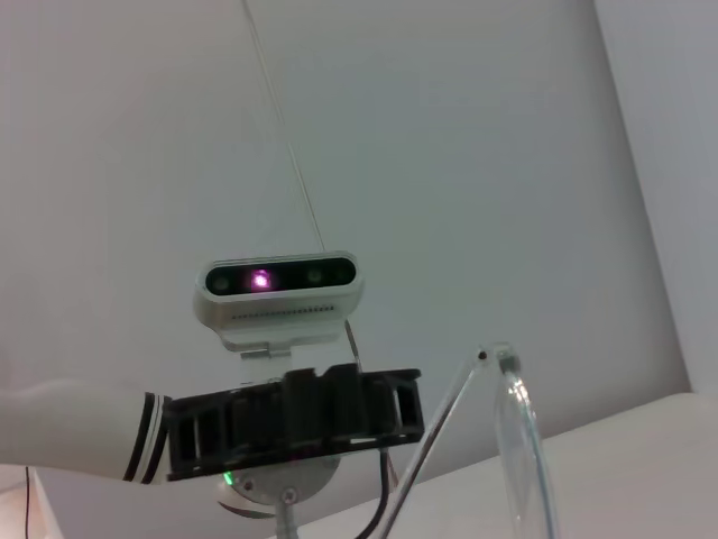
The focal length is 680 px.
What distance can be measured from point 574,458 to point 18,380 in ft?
1.957

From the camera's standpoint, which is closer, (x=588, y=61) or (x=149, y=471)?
(x=149, y=471)

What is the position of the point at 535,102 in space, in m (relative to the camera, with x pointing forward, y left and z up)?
(0.778, -0.193, 0.192)

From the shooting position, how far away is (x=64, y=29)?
692 millimetres

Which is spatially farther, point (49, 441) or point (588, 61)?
point (588, 61)

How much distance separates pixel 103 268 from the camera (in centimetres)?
72.4

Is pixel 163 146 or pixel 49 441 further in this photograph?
pixel 163 146

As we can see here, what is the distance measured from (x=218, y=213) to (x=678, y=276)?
20.74 inches

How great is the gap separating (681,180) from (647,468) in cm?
29.5

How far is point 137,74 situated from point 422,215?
338mm

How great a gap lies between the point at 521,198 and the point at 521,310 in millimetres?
133

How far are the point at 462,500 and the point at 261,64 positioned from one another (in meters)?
0.510

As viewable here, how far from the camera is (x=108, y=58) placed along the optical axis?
0.702 meters

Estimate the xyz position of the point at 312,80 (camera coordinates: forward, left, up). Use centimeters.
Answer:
(73.7, 5.9, 20.6)

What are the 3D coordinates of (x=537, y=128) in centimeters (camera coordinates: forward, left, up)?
(78.3, -19.7, 16.4)

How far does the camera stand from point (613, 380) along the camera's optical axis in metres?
0.841

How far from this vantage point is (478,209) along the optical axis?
78.7 centimetres

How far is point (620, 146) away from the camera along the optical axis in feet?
2.602

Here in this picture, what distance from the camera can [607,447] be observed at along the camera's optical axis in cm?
74.4

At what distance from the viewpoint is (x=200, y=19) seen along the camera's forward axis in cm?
71.1

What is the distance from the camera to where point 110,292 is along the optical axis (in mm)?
727
